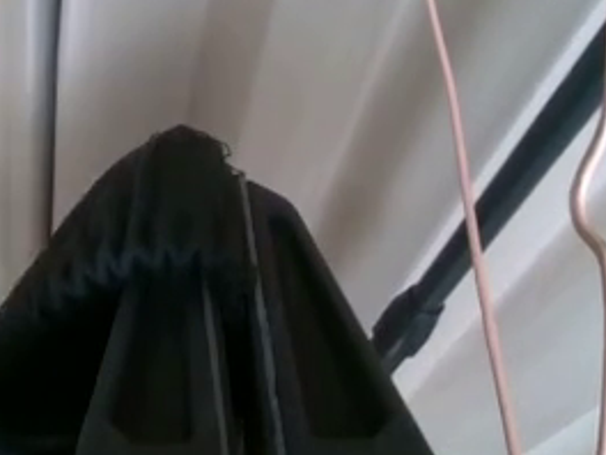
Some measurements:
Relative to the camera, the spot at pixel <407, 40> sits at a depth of 56 centimeters.
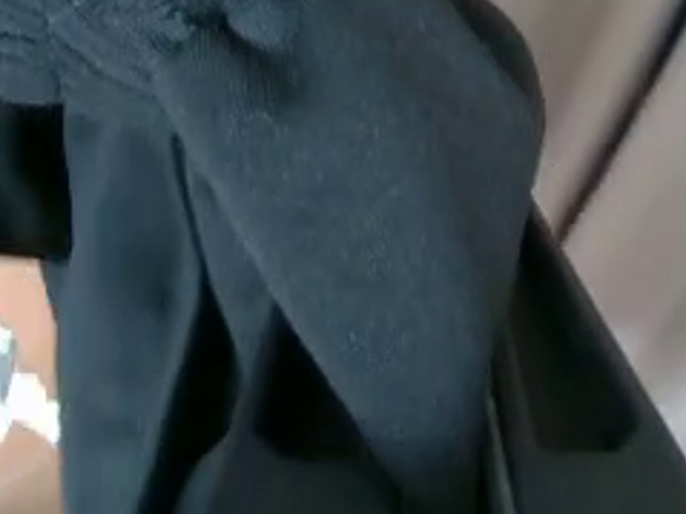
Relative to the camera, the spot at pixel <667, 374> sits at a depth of 111 centimeters.
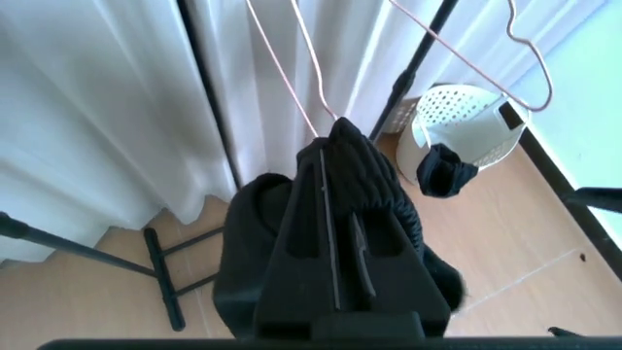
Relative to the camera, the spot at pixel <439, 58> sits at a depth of 98 centimeters.
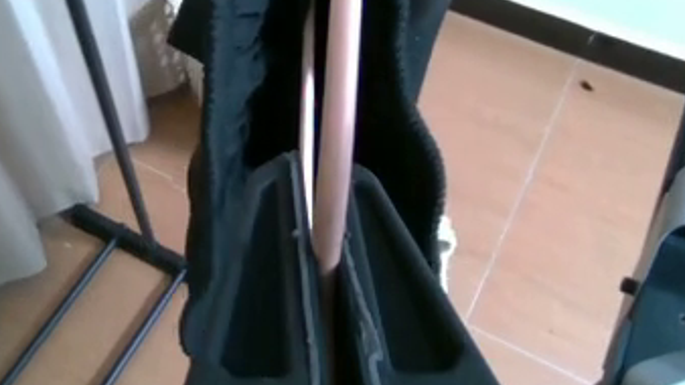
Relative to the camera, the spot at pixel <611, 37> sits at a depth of 161 centimeters.
